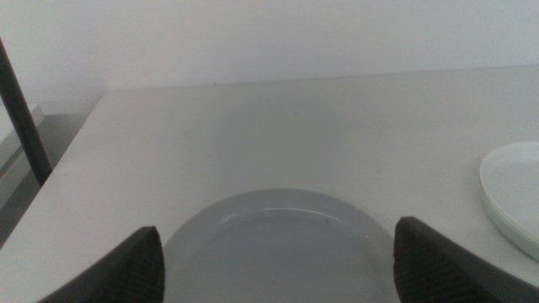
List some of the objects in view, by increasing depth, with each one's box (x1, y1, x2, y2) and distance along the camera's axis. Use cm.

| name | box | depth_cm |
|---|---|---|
| white plate | [164, 189, 398, 303] | 31.6 |
| black pole | [0, 39, 52, 186] | 38.3 |
| white plate | [480, 142, 539, 260] | 39.0 |

